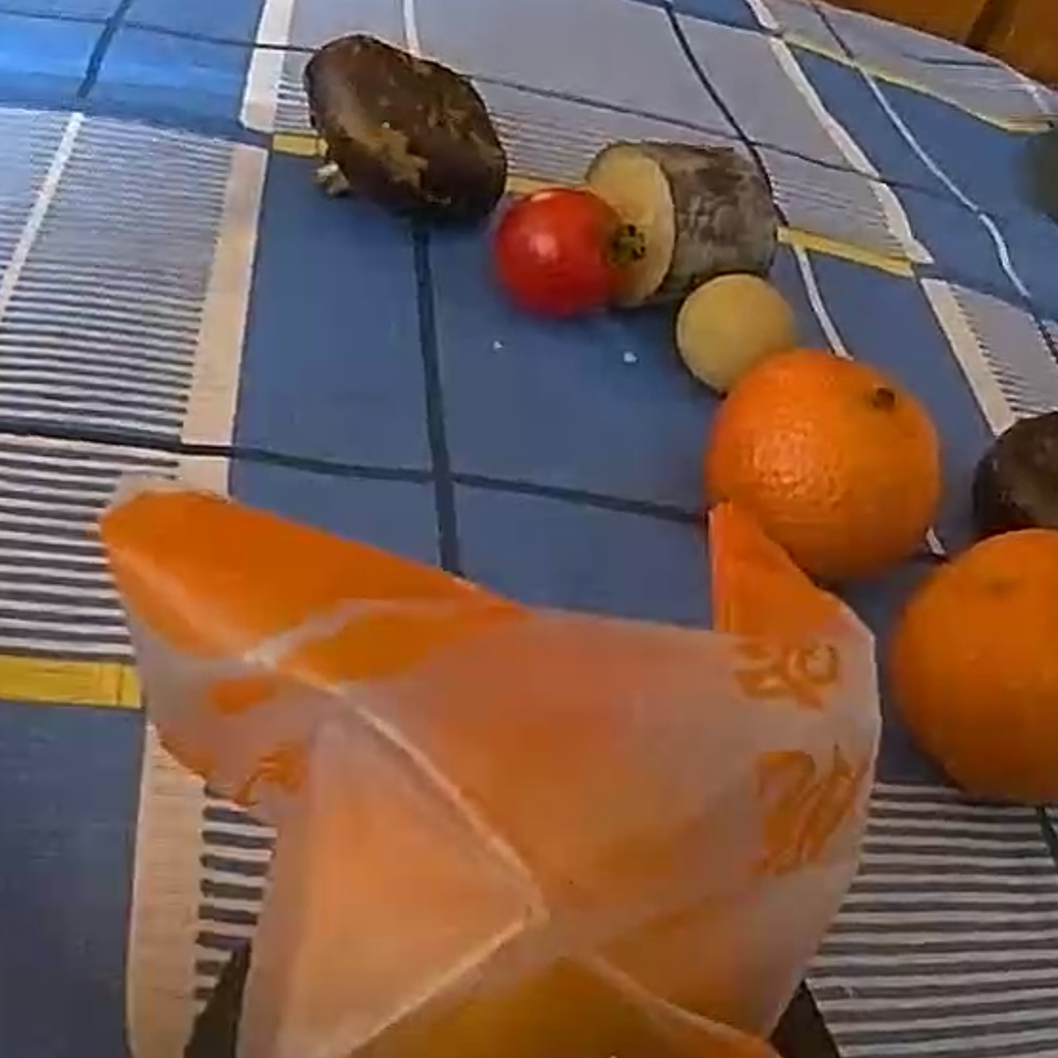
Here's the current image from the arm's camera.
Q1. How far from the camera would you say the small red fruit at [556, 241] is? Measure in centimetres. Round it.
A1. 21 cm

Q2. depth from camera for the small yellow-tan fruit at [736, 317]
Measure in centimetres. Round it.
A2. 21 cm

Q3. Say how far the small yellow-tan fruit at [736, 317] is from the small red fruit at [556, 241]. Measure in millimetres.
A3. 37 mm

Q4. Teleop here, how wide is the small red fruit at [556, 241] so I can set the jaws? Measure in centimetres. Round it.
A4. 2 cm

